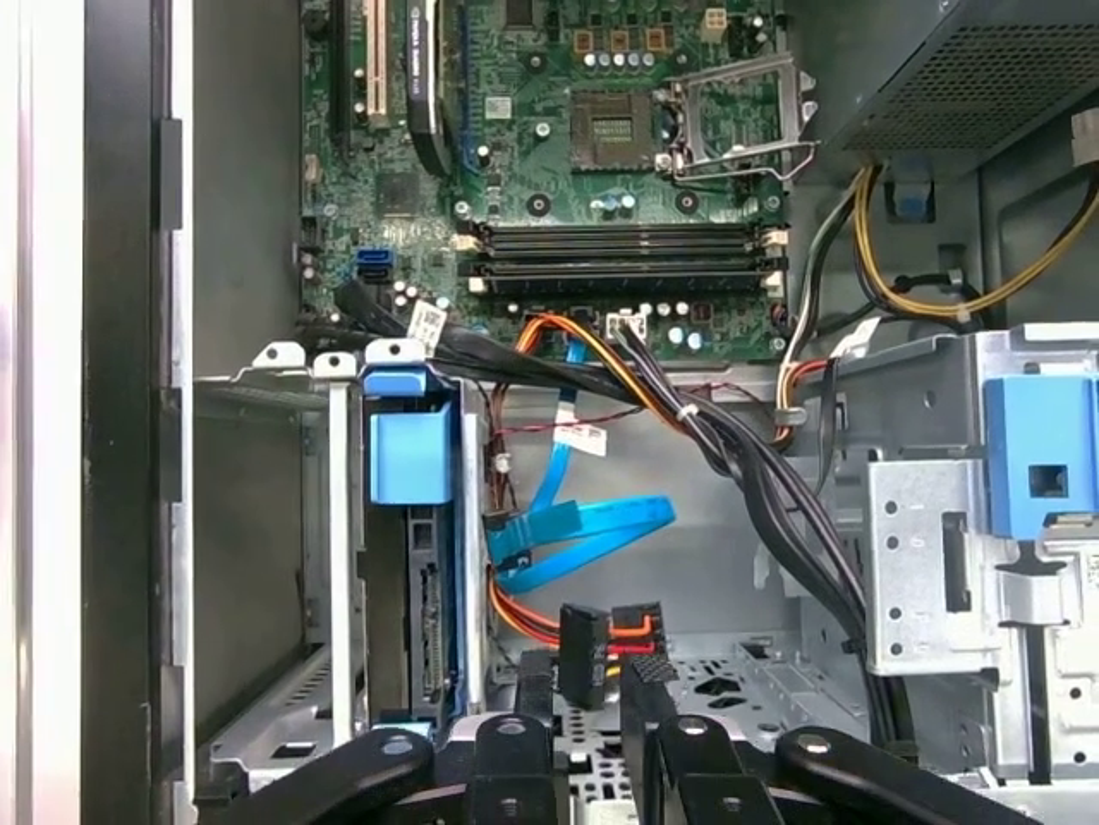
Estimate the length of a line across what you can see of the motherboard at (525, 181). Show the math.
Physical span ≈ 23.9 cm
Endpoints: (304, 181), (780, 181)
Span in pixels = 780 − 304 = 476 px
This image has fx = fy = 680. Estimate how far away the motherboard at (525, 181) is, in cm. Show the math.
Distance = focal length × physical span / span in pixels = 680 × 23.9 / 476 = 34.1 cm
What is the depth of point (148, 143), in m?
0.18
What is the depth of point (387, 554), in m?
0.20
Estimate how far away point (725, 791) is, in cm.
9.1
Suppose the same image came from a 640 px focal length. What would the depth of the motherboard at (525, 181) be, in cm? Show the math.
Distance = focal length × physical span / span in pixels = 640 × 23.9 / 476 = 32.1 cm
